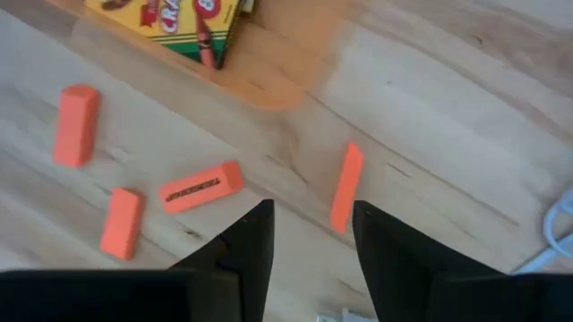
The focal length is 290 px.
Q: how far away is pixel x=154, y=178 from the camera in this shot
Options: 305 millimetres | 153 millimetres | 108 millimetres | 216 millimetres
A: 216 millimetres
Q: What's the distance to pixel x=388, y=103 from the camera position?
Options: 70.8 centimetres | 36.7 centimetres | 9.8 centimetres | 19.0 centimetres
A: 19.0 centimetres
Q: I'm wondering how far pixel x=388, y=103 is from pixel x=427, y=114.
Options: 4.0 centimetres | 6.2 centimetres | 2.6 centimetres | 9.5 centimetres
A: 2.6 centimetres
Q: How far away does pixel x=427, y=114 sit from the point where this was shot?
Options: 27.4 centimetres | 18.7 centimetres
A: 18.7 centimetres
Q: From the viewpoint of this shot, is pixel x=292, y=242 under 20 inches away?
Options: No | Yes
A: Yes
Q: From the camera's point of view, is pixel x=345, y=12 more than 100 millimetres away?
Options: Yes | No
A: Yes
